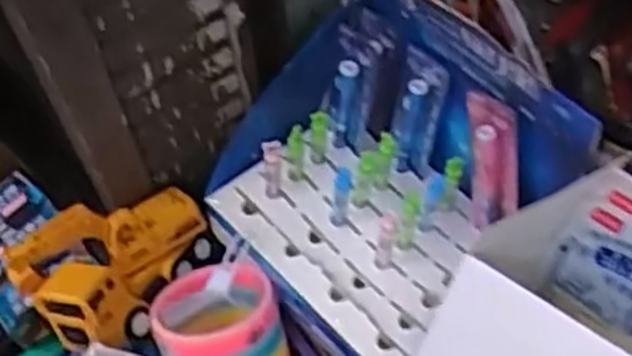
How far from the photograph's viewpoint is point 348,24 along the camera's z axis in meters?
0.616

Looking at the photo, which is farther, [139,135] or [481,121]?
[139,135]

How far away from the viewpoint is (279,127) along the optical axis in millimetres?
674

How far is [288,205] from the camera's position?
2.150 feet

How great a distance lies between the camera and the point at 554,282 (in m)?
0.547

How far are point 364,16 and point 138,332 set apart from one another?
11.24 inches

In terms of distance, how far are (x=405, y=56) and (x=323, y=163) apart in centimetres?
11.4

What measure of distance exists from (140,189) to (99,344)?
131 millimetres

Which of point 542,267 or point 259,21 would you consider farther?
point 259,21

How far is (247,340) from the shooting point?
0.581 m

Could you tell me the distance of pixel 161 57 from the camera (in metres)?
0.605

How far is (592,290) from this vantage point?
1.758 feet

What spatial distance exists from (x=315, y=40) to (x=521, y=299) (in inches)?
11.34

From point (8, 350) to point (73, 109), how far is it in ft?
0.767

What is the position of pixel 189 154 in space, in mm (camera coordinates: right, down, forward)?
(-103, -19, 696)

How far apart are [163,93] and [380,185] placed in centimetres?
18.2

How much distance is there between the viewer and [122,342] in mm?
603

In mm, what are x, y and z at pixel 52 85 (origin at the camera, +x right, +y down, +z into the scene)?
(-168, -59, 551)

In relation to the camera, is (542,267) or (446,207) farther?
(446,207)

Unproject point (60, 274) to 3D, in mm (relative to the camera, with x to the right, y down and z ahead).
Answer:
(-184, 70, 621)

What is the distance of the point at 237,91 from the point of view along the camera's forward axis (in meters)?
0.685
